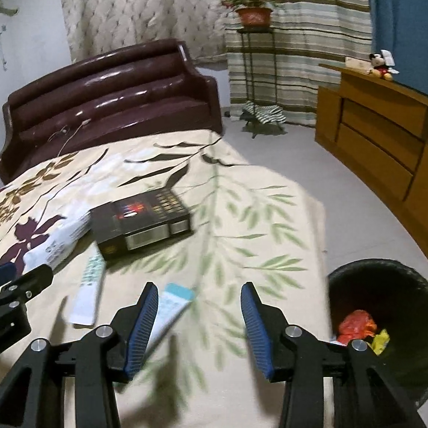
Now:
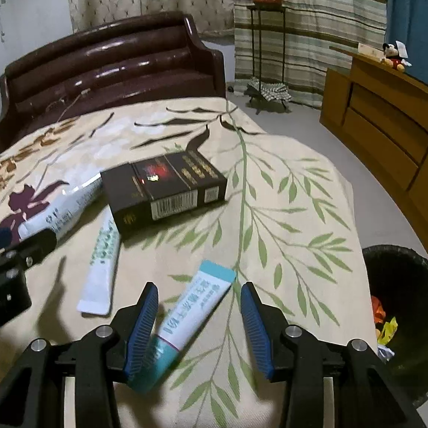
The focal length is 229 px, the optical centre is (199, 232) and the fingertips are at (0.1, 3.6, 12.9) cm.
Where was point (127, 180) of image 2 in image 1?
[109, 217]
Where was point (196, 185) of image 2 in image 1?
[165, 220]
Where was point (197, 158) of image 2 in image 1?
[169, 195]
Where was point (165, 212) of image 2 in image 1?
[139, 243]
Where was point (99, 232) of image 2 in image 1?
[88, 260]
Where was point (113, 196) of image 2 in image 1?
[98, 231]
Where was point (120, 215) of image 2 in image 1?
[103, 247]
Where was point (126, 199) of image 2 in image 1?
[107, 234]
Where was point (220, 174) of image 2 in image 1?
[187, 209]
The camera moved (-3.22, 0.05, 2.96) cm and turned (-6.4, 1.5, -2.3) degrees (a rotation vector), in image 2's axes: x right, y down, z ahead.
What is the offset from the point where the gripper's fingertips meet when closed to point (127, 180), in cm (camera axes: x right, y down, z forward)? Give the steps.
Same point in image 1: (109, 217)
Lens distortion: too large to triangulate
Estimated depth ≈ 16.2 cm
Right of the camera ≈ -5.4 cm
Down from the camera ≈ -3.9 cm
Offset = (right, down, depth) - fingertips = (-5.4, -3.9, 16.2) - (0.1, 3.6, 12.9) = (-5.5, -7.5, 3.3) cm
If I closed now, would that point be between the fingertips? no
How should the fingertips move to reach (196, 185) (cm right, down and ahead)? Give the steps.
Same point in image 1: (165, 220)
Lens distortion: small
Without the rotation = (165, 220) rotated by (6.4, -1.5, 2.3) degrees = (159, 192)
Shift in x = 159 - 196 = -37 px
Pixels from centre = 159 - 199 = -40 px
Depth = (focal length · move right - pixels from centre · move ahead) / shift = (229 · (-3.22) - (-40) · 2.96) / (-37) = (-737.38 - (-118.4)) / (-37) = -618.98 / (-37) = 16.7 cm
Right of the camera = (x - centre x) · depth / focal length = (196 - 199) · 16.7 / 229 = -0.2 cm
Down from the camera = (y - centre y) · depth / focal length = (185 - 232) · 16.7 / 229 = -3.4 cm
Offset = (right, down, depth) - fingertips = (-0.2, -3.4, 16.7) - (0.1, 3.6, 12.9) = (-0.3, -7.0, 3.8) cm
If I closed now, would that point be between the fingertips? no
